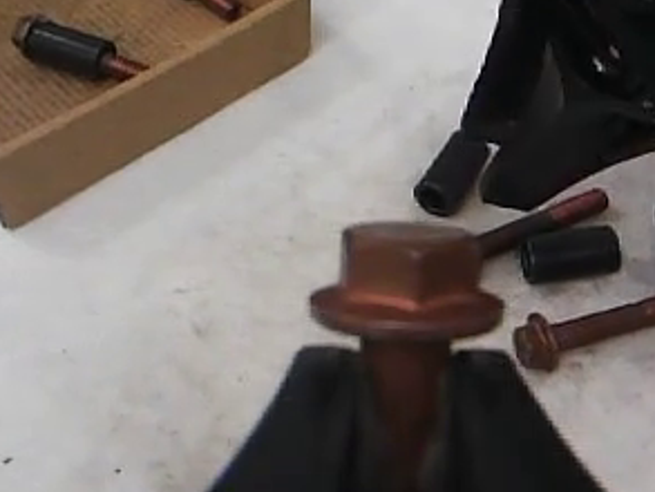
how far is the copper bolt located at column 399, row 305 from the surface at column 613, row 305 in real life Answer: 11.7 in
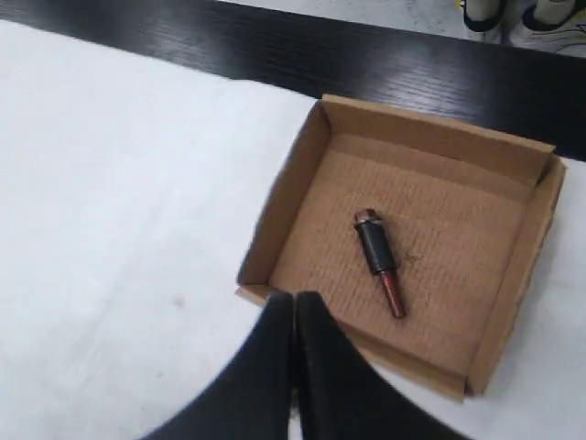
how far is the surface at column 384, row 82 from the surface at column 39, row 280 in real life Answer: 13.3 in
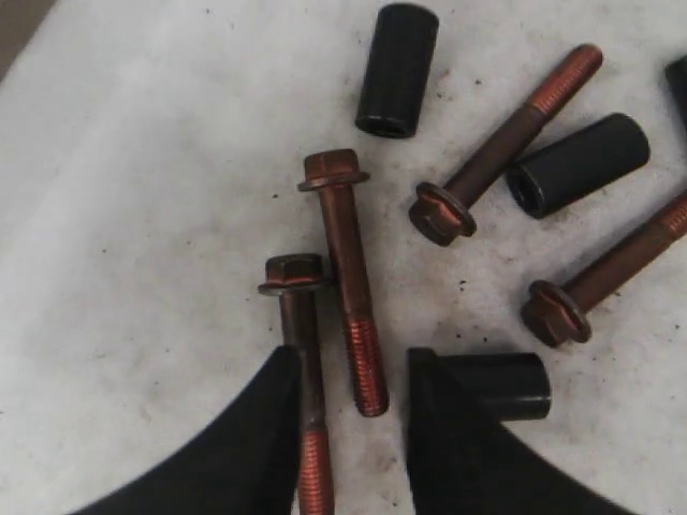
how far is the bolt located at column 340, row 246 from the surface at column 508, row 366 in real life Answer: 2.2 in
